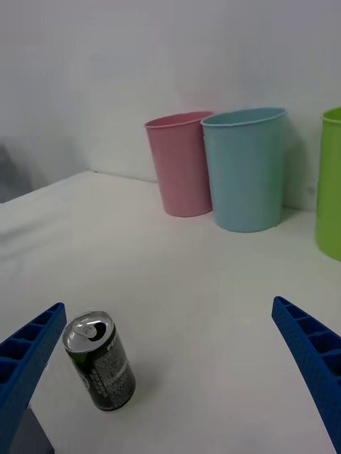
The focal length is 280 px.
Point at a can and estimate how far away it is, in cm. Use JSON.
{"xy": [95, 347], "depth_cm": 26.0}
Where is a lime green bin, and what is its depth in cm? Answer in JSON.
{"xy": [328, 224], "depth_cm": 45.1}
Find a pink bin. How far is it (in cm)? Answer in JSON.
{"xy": [177, 150], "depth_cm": 60.3}
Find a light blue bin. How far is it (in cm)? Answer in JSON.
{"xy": [245, 161], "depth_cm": 50.4}
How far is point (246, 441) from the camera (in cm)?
25.9
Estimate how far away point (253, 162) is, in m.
0.50
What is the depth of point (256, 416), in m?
0.28
